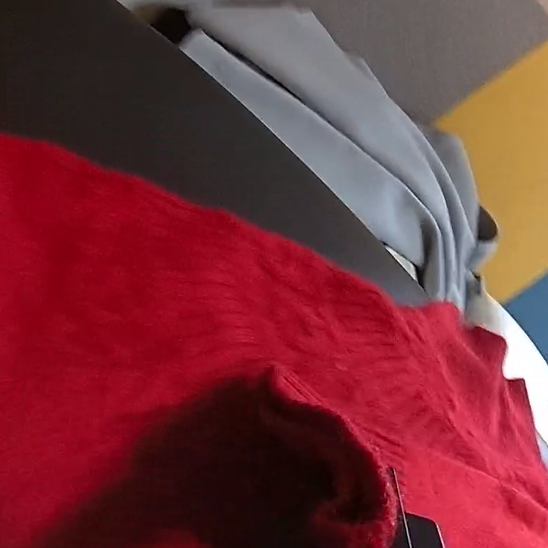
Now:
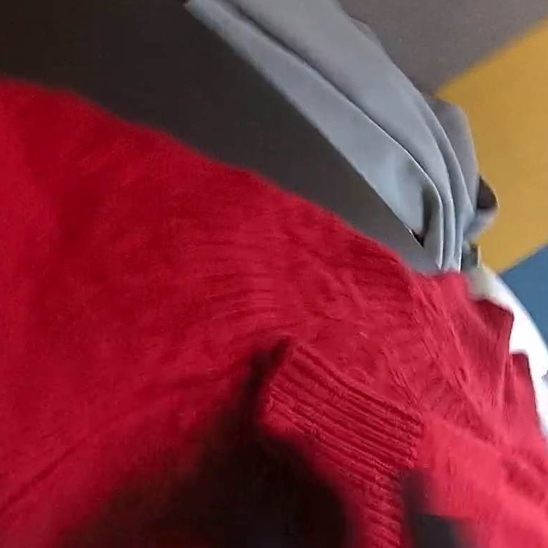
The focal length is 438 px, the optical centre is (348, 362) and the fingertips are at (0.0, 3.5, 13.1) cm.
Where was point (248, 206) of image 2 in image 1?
[226, 246]
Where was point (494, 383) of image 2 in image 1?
[486, 411]
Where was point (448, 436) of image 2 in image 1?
[435, 463]
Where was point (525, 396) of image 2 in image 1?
[523, 423]
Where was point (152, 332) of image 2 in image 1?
[128, 365]
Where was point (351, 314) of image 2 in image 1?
[328, 347]
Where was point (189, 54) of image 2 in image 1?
[179, 95]
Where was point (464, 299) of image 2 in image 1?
[453, 329]
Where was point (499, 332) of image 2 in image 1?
[490, 360]
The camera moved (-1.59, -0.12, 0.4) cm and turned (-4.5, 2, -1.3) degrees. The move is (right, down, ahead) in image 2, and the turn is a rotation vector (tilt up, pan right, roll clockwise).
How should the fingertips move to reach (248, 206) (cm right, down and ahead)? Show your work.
Match in image 1: (226, 246)
Lens distortion: noticeable, but triangulation still works here
With the camera's turn undone = (226, 246) rotated by (4.5, -2, 1.3) degrees = (209, 204)
Disparity in x = 209 - 248 = -39 px
Pixels from centre = 209 - 348 = -139 px
Depth = (focal length * move right - pixels from centre * move ahead) / disparity = (438 * (-1.59) - (-139) * 0.4) / (-39) = (-696.42 - (-55.6)) / (-39) = -640.82 / (-39) = 16.4 cm
Right of the camera ≈ -4.0 cm
Down from the camera ≈ -6.2 cm
From the fingertips = (right, down, depth) - fingertips = (-4.0, -6.2, 16.4) - (0.0, 3.5, 13.1) = (-4.0, -9.7, 3.3) cm
Between the fingers? no
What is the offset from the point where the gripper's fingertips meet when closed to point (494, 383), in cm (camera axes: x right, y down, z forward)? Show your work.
Match in image 1: (486, 411)
Lens distortion: small
With the camera's turn undone = (486, 411) rotated by (4.5, -2, 1.3) degrees = (468, 379)
Disparity in x = 468 - 494 = -26 px
Pixels from centre = 468 - 348 = 120 px
Depth = (focal length * move right - pixels from centre * move ahead) / disparity = (438 * (-1.59) - 120 * 0.4) / (-26) = (-696.42 - 48) / (-26) = -744.42 / (-26) = 28.6 cm
Right of the camera ≈ 9.9 cm
Down from the camera ≈ 1.4 cm
From the fingertips = (right, down, depth) - fingertips = (9.9, 1.4, 28.6) - (0.0, 3.5, 13.1) = (9.9, -2.1, 15.5) cm
Between the fingers? no
